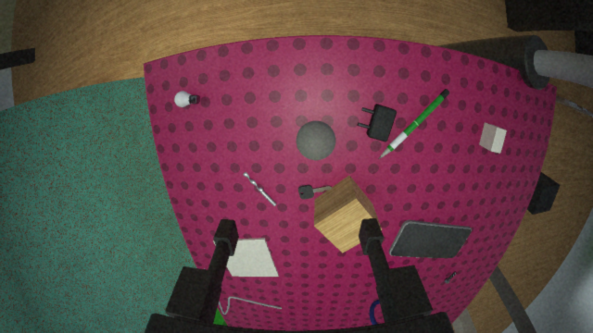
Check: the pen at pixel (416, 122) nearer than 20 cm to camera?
No.
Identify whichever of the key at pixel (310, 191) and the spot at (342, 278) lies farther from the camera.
The spot at (342, 278).
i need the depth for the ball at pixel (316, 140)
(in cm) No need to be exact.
23 cm.
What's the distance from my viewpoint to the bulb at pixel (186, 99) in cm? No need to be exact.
25 cm.
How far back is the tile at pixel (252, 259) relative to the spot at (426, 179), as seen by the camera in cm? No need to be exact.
8 cm.
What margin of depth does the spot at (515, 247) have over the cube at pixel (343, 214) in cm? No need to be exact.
108 cm.
